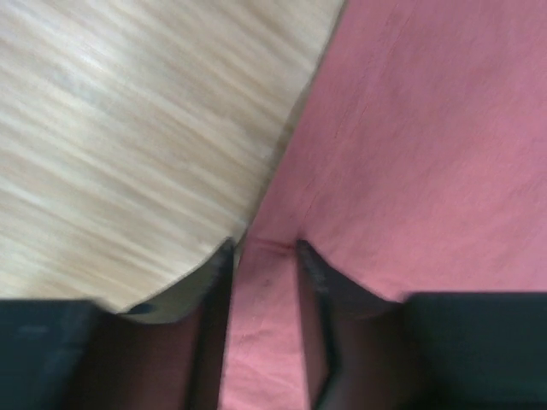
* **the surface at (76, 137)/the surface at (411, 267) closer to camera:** the surface at (76, 137)
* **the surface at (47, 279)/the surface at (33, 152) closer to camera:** the surface at (33, 152)
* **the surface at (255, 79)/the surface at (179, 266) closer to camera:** the surface at (255, 79)
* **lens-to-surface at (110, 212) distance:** 13.9 centimeters
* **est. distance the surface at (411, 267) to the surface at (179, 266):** 11.2 centimeters
